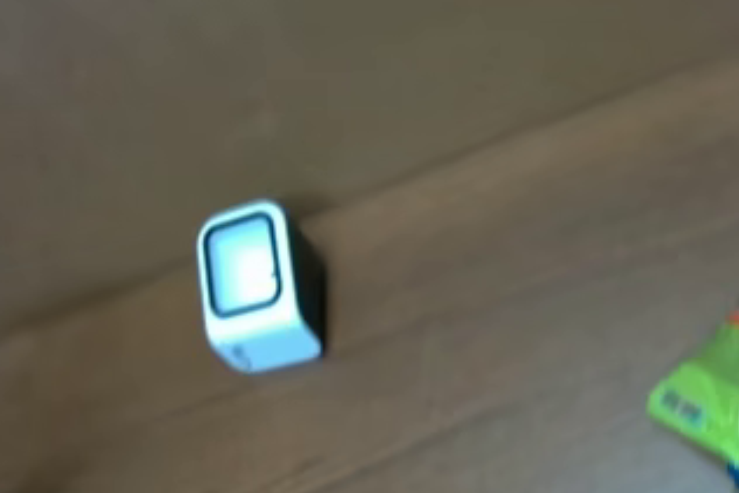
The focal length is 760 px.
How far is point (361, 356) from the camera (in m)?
0.65
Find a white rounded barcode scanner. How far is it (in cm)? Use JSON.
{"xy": [263, 286], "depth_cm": 63.6}
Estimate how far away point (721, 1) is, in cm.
60.2
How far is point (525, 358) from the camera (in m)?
0.59
